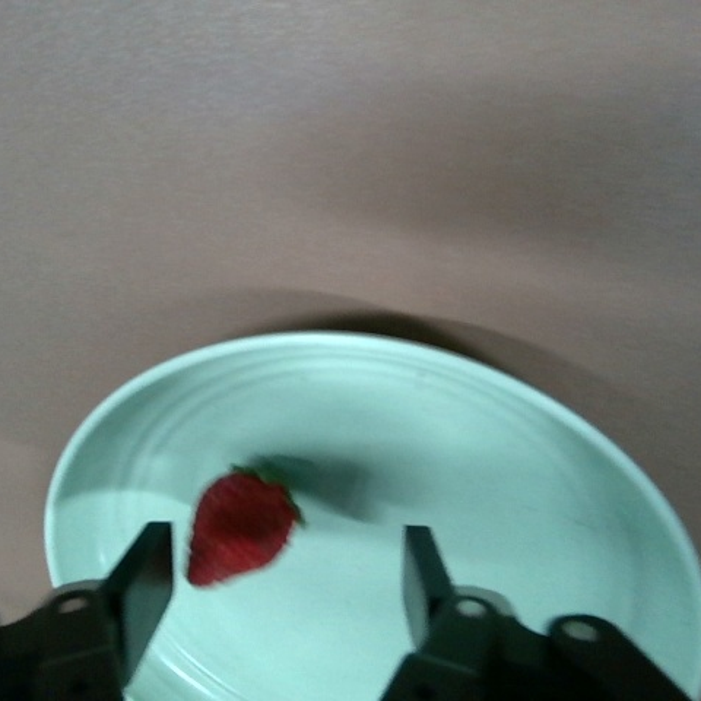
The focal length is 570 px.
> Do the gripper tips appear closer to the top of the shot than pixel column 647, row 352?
No.
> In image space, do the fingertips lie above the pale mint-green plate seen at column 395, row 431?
No.
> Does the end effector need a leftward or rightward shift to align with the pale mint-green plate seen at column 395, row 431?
Right.
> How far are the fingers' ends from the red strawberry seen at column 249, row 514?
2.4cm.
